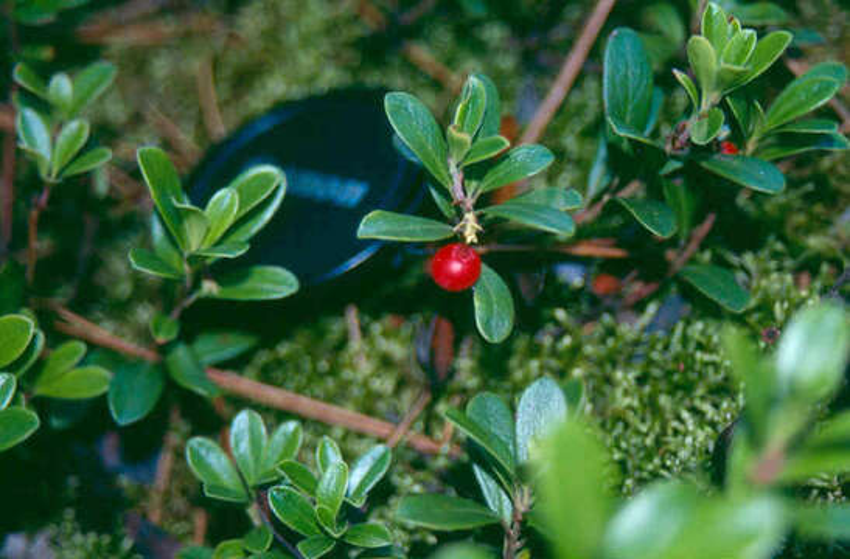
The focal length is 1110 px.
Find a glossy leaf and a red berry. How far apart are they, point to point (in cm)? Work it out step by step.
Glossy leaf: pixel (445, 513), depth ≈ 19.3 cm
Red berry: pixel (456, 267), depth ≈ 20.3 cm
Gap in the image plane ≈ 4.3 cm
Depth gap = 20.3 − 19.3 = 1.0 cm
Straight-line distance = √(gap in the image plane² + depth gap²) = √(4.3² + 1.0²) = 4.4 cm
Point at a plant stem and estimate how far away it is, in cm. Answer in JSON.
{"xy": [252, 387], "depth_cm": 24.4}
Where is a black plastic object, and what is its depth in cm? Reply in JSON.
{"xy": [317, 179], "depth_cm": 24.8}
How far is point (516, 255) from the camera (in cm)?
23.1
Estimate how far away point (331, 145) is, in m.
0.25
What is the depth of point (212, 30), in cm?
32.0
